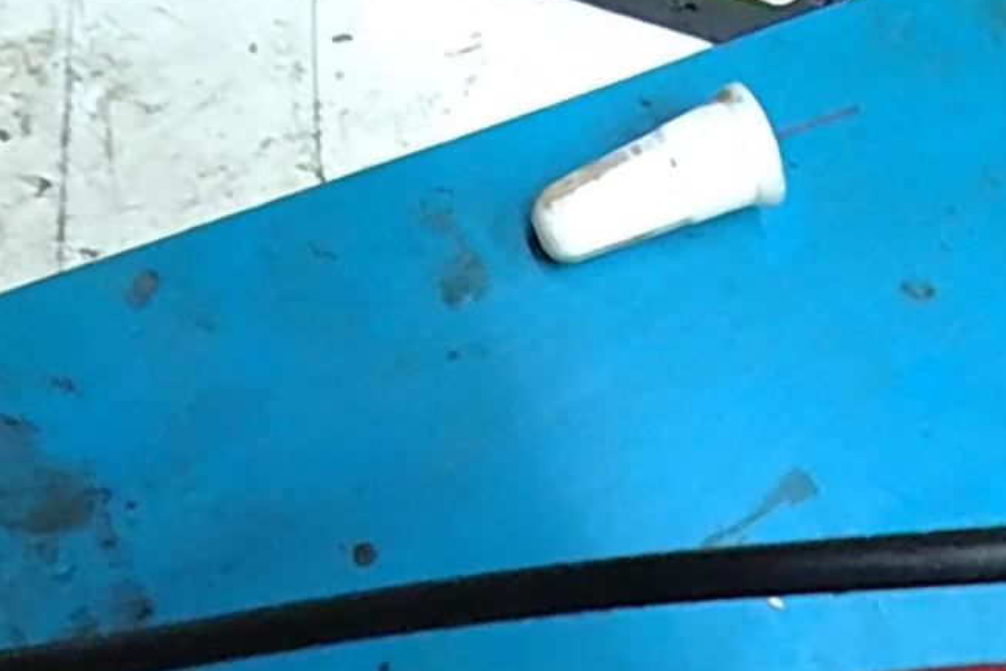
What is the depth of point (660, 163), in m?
0.10
